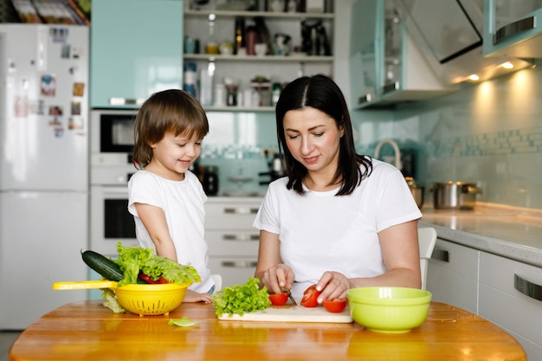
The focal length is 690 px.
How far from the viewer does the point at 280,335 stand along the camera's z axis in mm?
1305

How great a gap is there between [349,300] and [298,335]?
137 mm

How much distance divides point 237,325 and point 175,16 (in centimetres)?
346

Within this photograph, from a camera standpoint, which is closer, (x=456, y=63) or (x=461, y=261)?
(x=461, y=261)

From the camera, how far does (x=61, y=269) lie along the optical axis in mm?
4410

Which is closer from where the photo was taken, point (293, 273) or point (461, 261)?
point (293, 273)

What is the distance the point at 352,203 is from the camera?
1.89 metres

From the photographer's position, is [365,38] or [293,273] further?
[365,38]

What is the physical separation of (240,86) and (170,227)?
314 centimetres

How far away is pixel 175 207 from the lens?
198 centimetres

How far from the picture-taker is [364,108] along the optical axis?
16.4 feet

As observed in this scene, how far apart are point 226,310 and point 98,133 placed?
127 inches

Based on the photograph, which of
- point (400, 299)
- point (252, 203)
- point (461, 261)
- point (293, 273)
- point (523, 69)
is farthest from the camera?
point (252, 203)

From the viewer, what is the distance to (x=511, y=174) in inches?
122

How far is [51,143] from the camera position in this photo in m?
4.40

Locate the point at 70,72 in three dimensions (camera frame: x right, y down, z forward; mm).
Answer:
(-1284, -693, 4398)

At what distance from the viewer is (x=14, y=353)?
1.18 meters

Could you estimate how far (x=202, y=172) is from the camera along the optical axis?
4.80 meters

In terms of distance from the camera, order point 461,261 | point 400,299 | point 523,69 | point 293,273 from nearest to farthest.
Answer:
1. point 400,299
2. point 293,273
3. point 461,261
4. point 523,69

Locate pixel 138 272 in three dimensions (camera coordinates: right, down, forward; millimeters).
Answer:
(-276, 191, 1428)

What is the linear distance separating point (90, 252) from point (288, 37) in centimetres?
364

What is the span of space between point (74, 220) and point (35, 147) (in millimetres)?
528

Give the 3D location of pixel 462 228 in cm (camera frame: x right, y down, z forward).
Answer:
(70, 18, 250)
